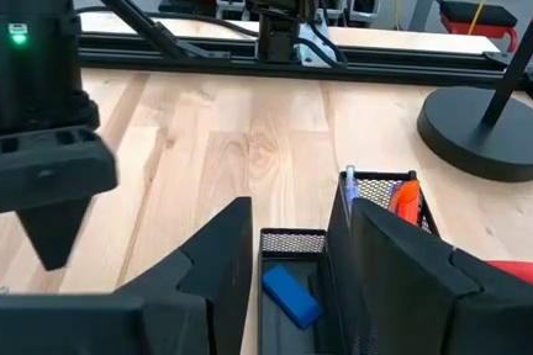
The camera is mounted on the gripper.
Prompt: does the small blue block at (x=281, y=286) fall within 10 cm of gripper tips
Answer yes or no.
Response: No.

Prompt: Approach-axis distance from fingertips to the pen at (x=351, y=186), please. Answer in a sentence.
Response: Only counting the approach direction, the pen at (x=351, y=186) is forward of the fingertip plane by 6 in.

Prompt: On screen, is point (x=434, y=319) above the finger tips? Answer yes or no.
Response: No.

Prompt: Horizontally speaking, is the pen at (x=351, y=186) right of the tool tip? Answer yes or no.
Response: Yes.

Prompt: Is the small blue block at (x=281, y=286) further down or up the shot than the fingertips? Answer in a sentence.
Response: The small blue block at (x=281, y=286) is further down in the shot.

